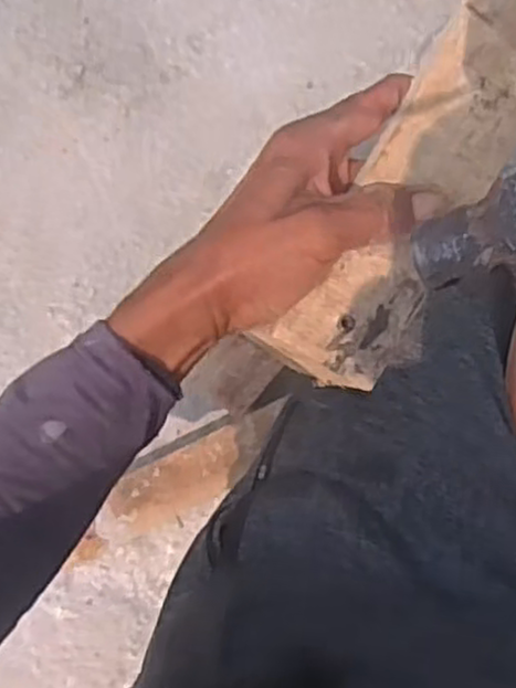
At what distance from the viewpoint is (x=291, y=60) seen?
2.567 ft

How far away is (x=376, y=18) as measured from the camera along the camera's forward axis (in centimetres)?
78.4

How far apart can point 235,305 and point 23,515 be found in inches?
5.04

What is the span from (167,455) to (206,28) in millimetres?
401

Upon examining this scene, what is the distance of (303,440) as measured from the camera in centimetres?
52.1

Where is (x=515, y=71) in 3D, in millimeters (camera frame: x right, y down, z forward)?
(122, -129, 368)

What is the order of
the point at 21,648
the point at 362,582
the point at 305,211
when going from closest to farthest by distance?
the point at 305,211
the point at 362,582
the point at 21,648

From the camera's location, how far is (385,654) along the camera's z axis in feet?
1.259

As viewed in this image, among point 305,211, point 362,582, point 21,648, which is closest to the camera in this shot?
point 305,211

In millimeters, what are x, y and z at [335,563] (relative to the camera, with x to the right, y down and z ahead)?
(45, 128, 452)

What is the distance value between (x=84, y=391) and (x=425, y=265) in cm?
16.6

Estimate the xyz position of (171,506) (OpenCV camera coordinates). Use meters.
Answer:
(-0.074, 0.144, 0.712)

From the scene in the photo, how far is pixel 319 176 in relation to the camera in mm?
364

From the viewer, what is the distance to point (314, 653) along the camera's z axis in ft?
1.279

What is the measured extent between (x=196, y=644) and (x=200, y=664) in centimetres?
2.2

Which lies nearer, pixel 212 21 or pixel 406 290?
pixel 406 290

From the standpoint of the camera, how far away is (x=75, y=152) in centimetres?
76.8

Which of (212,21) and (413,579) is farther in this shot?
(212,21)

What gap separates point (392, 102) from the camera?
388 millimetres

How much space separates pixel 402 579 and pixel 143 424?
7.38 inches

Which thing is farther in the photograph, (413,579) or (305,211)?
(413,579)

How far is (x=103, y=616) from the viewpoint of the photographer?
765 mm

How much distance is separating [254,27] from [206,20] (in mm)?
46
